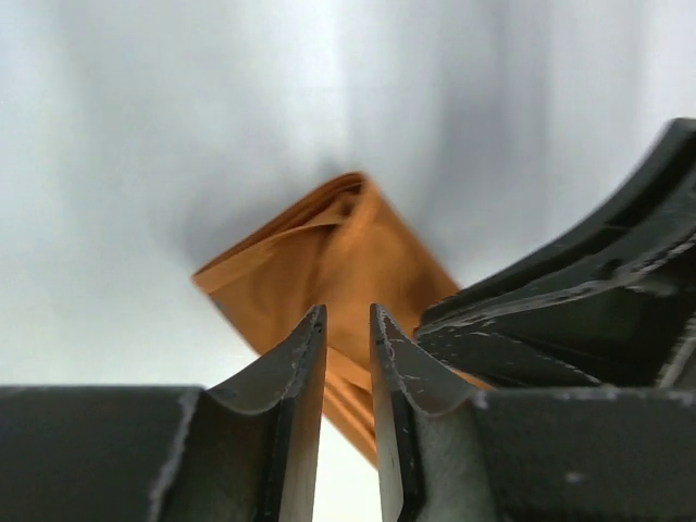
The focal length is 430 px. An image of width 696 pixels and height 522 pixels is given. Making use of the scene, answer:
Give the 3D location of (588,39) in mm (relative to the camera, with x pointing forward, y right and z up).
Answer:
(230, 130, 123)

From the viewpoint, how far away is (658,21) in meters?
0.24

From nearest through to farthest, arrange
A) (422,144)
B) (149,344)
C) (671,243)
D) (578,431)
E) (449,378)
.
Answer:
1. (578,431)
2. (449,378)
3. (671,243)
4. (149,344)
5. (422,144)

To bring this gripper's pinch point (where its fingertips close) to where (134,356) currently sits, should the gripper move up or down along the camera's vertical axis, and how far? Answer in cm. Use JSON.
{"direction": "down", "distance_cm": 2.2}

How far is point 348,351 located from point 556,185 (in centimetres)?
15.5

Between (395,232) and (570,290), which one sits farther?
(395,232)

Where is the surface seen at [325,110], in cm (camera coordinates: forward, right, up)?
(18.9, -1.2, 6.9)

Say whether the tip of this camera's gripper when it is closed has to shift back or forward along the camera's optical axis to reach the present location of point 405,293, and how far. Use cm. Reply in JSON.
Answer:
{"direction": "forward", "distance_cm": 5.7}

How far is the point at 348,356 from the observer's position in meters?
0.19

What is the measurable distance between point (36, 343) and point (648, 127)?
13.48 inches

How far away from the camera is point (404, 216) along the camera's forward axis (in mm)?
215

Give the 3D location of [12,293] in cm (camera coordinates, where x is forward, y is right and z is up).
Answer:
(16.1, -13.0, -1.1)

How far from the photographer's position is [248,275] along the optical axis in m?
0.17

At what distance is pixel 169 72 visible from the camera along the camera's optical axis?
0.16 meters

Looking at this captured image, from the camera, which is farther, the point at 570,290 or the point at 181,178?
the point at 181,178

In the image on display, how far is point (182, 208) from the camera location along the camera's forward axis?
0.18 m

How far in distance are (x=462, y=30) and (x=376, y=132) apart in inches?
2.59

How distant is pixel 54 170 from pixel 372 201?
0.405ft

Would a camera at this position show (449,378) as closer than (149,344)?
Yes

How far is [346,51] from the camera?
186mm

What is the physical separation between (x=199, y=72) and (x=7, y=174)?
0.08m

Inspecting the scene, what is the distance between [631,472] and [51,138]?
0.19m

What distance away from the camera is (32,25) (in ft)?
0.48

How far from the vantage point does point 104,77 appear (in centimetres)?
15.7

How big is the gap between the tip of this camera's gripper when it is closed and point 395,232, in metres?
0.06

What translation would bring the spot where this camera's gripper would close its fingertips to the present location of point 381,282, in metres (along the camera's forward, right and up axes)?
(0.049, 0.016, 0.009)

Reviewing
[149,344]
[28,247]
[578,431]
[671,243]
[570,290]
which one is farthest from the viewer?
[149,344]
